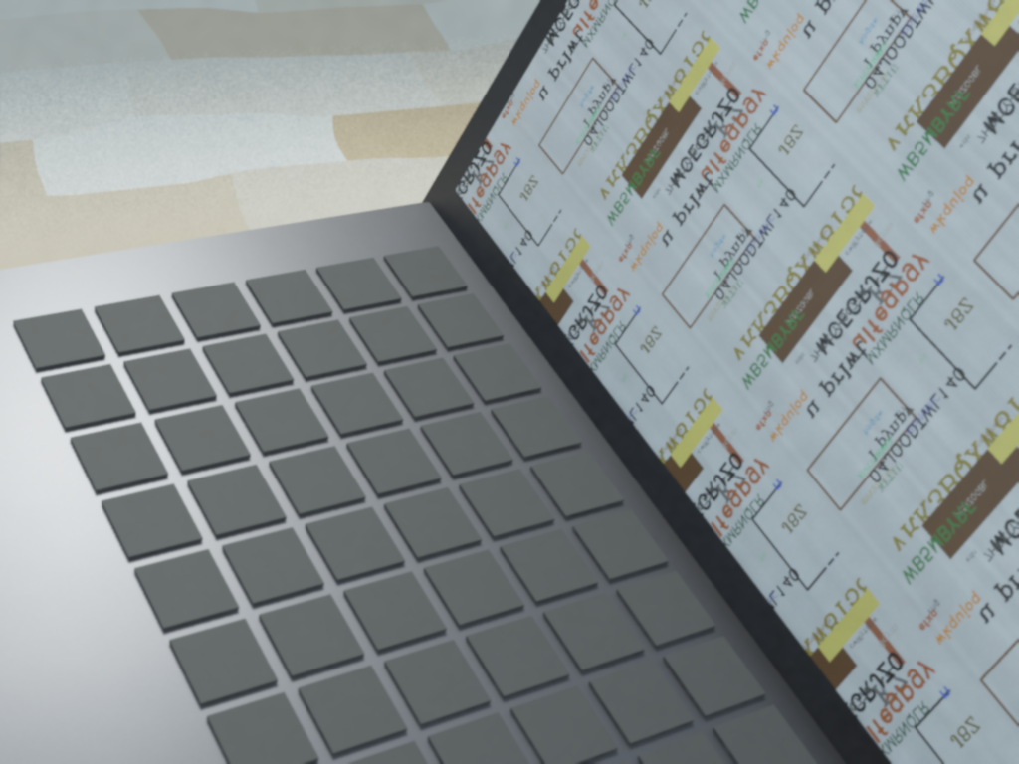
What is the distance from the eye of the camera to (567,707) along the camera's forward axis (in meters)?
0.34

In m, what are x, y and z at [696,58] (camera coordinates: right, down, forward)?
(0.042, -0.074, 0.389)

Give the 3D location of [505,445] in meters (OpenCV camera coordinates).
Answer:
(-0.001, 0.015, 0.396)

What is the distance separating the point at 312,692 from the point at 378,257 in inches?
5.42

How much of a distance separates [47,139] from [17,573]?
0.523 ft

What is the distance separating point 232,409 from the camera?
38.4 cm

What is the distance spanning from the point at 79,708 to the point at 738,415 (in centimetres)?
15.2

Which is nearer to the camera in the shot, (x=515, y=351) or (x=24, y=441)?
(x=24, y=441)

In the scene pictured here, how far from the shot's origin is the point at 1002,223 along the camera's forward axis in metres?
0.33

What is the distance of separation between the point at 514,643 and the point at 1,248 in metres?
0.17

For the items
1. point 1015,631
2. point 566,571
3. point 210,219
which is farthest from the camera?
point 210,219

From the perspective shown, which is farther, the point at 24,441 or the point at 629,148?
the point at 629,148

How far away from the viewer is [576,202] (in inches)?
16.34

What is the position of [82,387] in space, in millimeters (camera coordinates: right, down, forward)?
(-94, 1, 377)

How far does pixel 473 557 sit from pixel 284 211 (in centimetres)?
13.4

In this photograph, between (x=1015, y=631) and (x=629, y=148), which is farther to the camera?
(x=629, y=148)

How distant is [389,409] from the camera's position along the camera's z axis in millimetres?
394

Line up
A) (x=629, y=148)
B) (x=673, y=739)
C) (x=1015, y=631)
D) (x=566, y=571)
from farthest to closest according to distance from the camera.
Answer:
(x=629, y=148) > (x=566, y=571) > (x=673, y=739) > (x=1015, y=631)

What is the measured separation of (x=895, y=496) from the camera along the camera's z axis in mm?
345

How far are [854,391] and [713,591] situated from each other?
0.186 ft

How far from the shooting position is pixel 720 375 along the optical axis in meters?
0.38

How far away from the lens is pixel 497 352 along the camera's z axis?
1.368 feet

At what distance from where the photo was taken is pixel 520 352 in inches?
16.56
